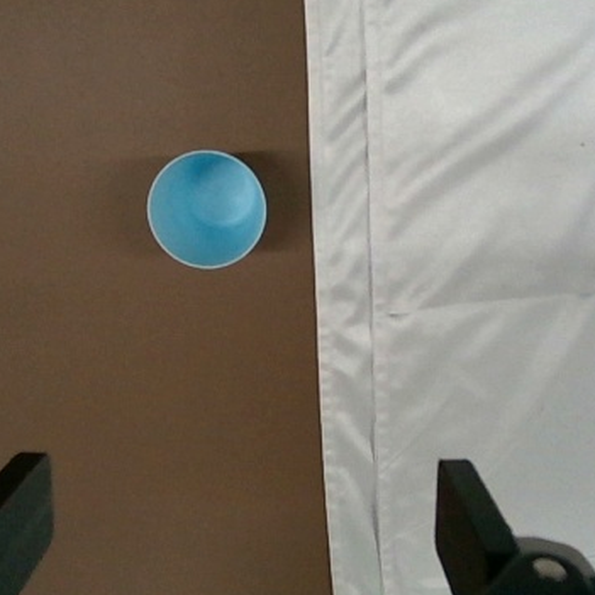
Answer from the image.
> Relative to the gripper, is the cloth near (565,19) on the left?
no
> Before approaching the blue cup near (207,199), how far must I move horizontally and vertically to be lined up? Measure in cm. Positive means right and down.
[-5.1, -6.3]
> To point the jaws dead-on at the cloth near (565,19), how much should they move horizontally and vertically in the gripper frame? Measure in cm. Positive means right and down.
[21.0, -19.3]
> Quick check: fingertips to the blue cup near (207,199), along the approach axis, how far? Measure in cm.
34.7
